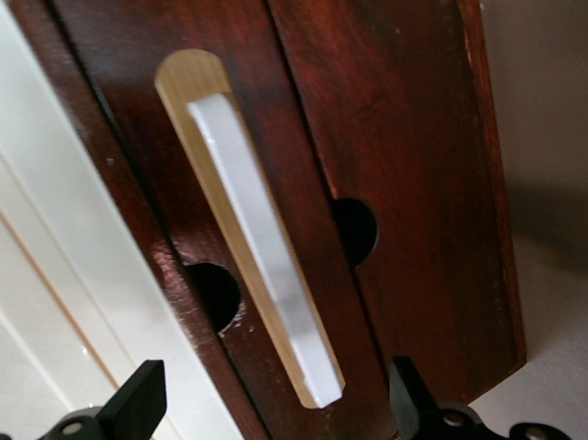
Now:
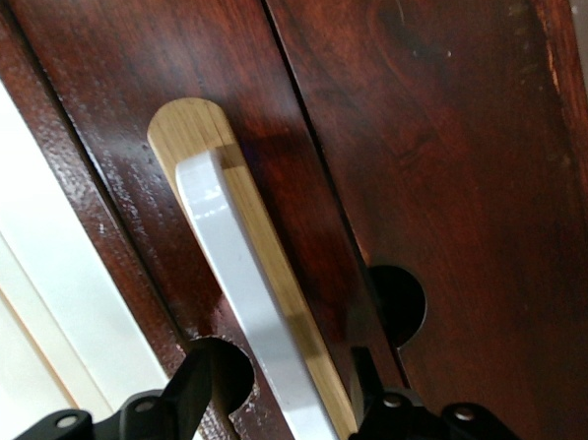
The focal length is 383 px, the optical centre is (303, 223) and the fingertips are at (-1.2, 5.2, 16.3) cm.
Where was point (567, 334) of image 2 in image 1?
[475, 253]
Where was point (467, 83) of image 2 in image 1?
[410, 54]
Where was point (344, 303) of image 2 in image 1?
[315, 231]
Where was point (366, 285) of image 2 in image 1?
[333, 216]
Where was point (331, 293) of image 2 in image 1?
[305, 223]
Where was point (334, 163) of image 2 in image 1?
[310, 113]
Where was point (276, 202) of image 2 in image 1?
[263, 144]
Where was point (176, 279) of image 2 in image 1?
[176, 210]
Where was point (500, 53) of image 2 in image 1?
[433, 34]
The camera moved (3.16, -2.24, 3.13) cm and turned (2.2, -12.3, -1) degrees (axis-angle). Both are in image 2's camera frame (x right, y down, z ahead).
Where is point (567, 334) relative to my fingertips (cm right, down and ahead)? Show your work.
Same point in image 1: (475, 253)
Lens distortion: small
Without the rotation = (475, 253) rotated by (-2.2, 12.3, 1) degrees = (586, 277)
Shift in y = 277 - 334 = -57 px
Pixels from centre = 277 - 223 = 54 px
Depth = (focal length × move down - pixels from centre × move ahead) / shift = (383 × (-2.24) - 54 × 3.13) / (-57) = (-857.92 - 169.02) / (-57) = -1026.94 / (-57) = 18.0 cm
Right of the camera = (x - centre x) × depth / focal length = (567 - 303) × 18.0 / 383 = 12.4 cm
Down from the camera = (y - centre y) × depth / focal length = (334 - 223) × 18.0 / 383 = 5.2 cm
From the fingertips = (right, down, depth) - fingertips = (12.4, 5.2, 18.0) - (-1.2, 5.2, 16.3) = (13.6, 0.0, 1.7) cm
If I closed now, would that point be between the fingertips? no
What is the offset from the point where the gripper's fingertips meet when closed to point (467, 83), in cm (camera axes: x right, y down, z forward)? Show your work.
Same point in image 1: (410, 54)
Lens distortion: small
Without the rotation = (410, 54) rotated by (-2.2, 12.3, 1) degrees = (506, 60)
Shift in x = 506 - 467 = 39 px
Pixels from centre = 506 - 303 = 203 px
Depth = (focal length × move right - pixels from centre × move ahead) / shift = (383 × 3.16 - 203 × 3.13) / 39 = (1210.28 - 635.39) / 39 = 574.89 / 39 = 14.7 cm
Right of the camera = (x - centre x) × depth / focal length = (467 - 303) × 14.7 / 383 = 6.3 cm
Down from the camera = (y - centre y) × depth / focal length = (83 - 223) × 14.7 / 383 = -5.4 cm
From the fingertips = (right, down, depth) - fingertips = (6.3, -5.4, 14.7) - (-1.2, 5.2, 16.3) = (7.5, -10.6, -1.6) cm
If I closed now, would that point be between the fingertips? no
